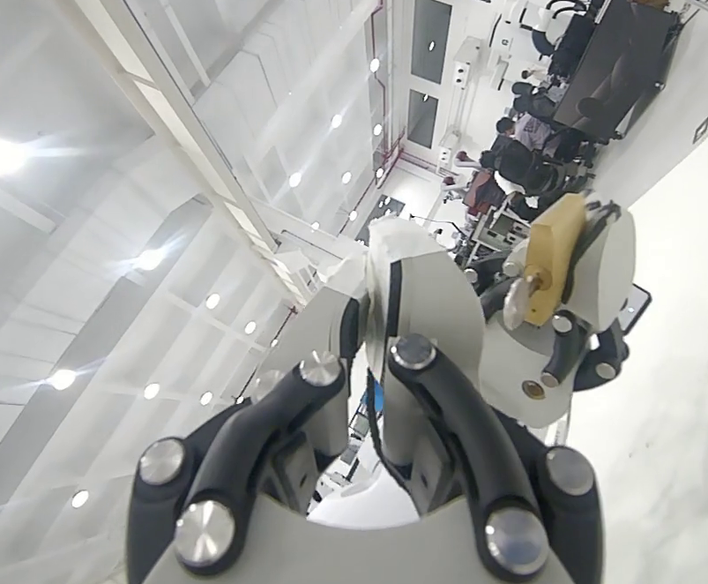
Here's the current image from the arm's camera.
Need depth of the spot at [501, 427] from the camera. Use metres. About 0.088 m.
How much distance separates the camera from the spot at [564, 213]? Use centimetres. About 20.1 cm.
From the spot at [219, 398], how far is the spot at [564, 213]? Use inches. About 273.1 in.
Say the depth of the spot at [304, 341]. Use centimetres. About 11.4 cm.
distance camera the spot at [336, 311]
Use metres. About 0.123 m.
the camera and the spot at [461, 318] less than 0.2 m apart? Yes.
